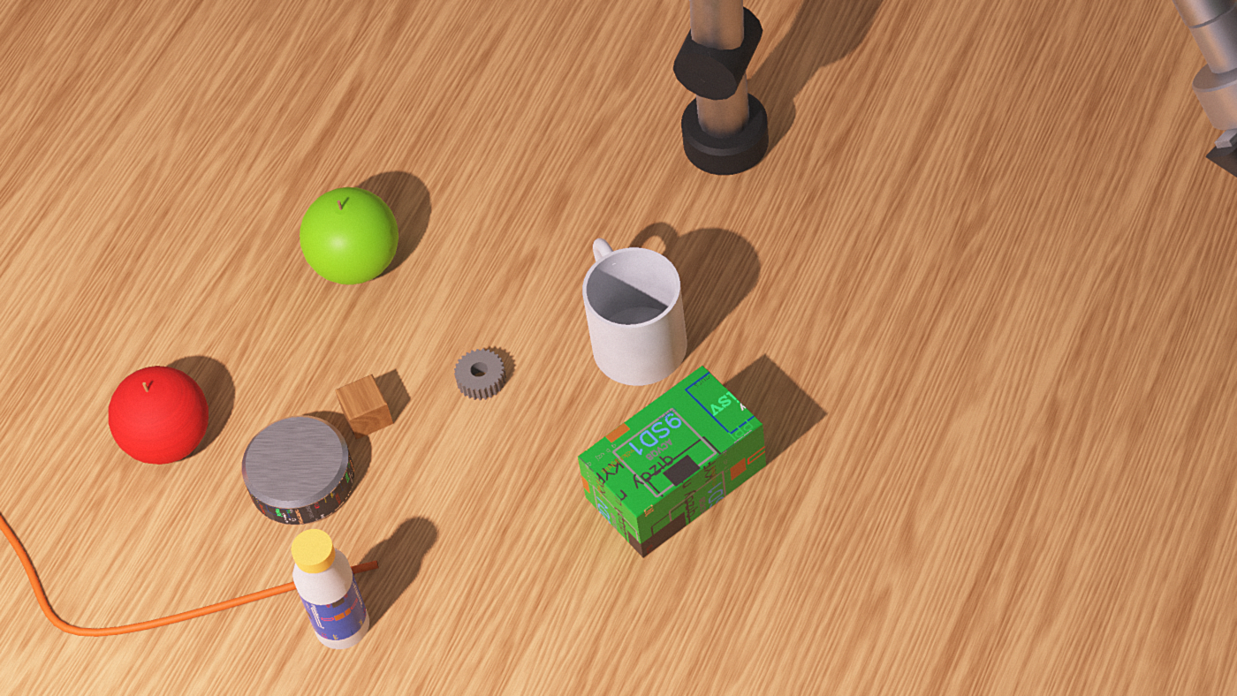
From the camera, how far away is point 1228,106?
1.84 meters

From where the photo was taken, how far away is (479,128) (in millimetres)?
2168

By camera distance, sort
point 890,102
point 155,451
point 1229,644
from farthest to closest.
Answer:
point 890,102 → point 155,451 → point 1229,644

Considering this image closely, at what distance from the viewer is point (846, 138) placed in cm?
212.7

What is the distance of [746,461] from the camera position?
1.93m

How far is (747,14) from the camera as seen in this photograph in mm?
2020

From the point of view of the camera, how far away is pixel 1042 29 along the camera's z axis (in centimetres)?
217.3

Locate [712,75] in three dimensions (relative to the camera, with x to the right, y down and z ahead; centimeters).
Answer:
(7.6, -22.0, 201.1)

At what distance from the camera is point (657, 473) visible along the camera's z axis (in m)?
1.88

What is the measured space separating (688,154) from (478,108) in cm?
19.9

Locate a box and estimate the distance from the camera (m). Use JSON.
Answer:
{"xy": [672, 460], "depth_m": 1.890}

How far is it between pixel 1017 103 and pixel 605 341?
438 mm

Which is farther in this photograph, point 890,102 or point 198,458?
point 890,102

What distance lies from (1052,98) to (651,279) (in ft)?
1.31

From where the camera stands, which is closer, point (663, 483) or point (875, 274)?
point (663, 483)

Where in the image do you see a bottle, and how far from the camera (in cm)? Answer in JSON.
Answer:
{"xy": [329, 590], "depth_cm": 182.6}

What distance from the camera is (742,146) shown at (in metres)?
2.09

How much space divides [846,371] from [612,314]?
0.648 feet

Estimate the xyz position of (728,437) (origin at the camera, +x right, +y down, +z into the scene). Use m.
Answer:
(0.084, 0.068, 1.897)
